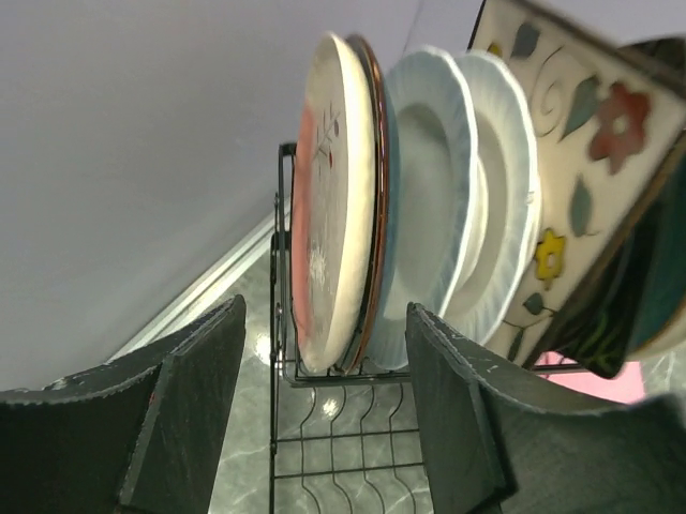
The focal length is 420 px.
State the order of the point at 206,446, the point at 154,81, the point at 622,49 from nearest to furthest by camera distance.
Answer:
the point at 206,446
the point at 622,49
the point at 154,81

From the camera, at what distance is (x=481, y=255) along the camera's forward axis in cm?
24.1

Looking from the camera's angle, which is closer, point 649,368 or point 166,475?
point 166,475

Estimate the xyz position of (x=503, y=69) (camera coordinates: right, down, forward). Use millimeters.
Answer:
(86, -102, 221)

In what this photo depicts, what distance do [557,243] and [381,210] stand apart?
118mm

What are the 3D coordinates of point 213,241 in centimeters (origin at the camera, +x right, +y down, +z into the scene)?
(-17.0, -2.4, 56.0)

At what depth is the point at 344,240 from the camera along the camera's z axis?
7.19 inches

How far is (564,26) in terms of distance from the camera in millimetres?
215

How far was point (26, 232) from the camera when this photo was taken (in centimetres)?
30.7

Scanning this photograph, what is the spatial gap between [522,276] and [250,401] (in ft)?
1.201

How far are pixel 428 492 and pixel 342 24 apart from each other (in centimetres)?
53.6

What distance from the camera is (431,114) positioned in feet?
0.837

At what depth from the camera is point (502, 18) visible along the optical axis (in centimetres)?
27.9

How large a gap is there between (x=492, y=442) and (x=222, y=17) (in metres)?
0.360

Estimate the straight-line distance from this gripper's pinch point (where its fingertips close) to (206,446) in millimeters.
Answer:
59

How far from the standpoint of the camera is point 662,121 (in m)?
0.163

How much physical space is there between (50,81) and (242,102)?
7.29 inches

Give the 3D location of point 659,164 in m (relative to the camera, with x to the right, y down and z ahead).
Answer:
(0.126, -0.038, 0.165)

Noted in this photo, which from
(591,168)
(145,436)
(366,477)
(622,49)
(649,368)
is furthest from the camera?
(649,368)

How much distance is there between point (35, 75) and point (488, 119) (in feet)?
0.866

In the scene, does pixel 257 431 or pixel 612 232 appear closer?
pixel 612 232

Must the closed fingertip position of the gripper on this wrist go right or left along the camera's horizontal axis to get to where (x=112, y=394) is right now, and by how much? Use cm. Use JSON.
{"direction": "left", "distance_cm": 3.1}

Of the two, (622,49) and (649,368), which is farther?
(649,368)

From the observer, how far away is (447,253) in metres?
0.208

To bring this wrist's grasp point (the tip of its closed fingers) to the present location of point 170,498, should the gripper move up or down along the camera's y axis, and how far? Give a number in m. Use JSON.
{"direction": "down", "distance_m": 0.033}

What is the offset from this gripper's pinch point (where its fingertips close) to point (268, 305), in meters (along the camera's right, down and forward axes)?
(-0.092, 0.044, 0.413)

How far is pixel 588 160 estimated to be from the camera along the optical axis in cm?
21.0
